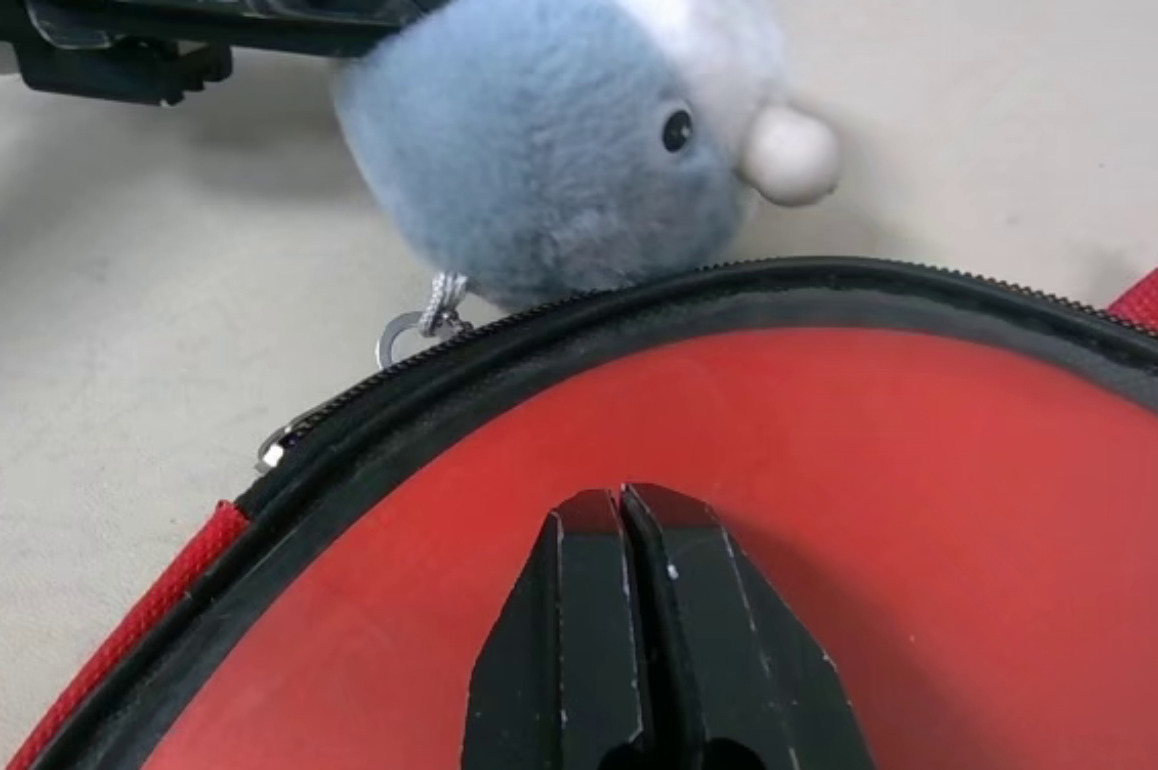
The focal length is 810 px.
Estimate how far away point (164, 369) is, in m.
0.162
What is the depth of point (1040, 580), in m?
0.100
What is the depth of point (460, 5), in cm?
10.8
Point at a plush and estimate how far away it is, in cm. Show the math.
Location: (579, 127)
Opposite edges: (398, 226), (776, 20)
Size in the image = √((776 − 398)² + (226 − 20)²) = 430 px
Actual size ≈ 6.4 cm
Distance = focal length × actual size ÷ size in the image = 810 × 6.4 ÷ 430 = 12.1 cm
